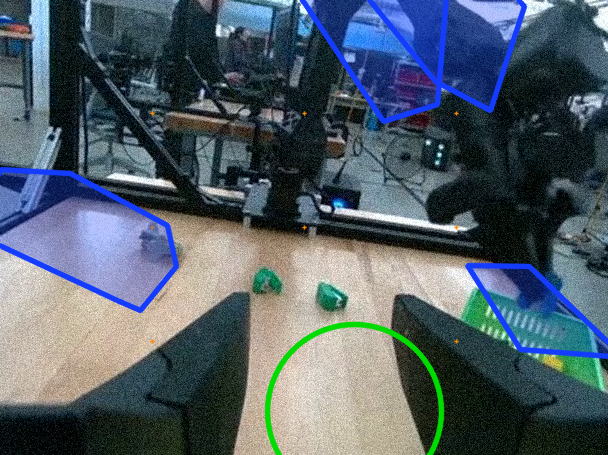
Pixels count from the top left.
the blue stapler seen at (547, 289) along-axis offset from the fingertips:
25.4 centimetres
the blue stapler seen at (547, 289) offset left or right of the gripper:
right 21.4 centimetres
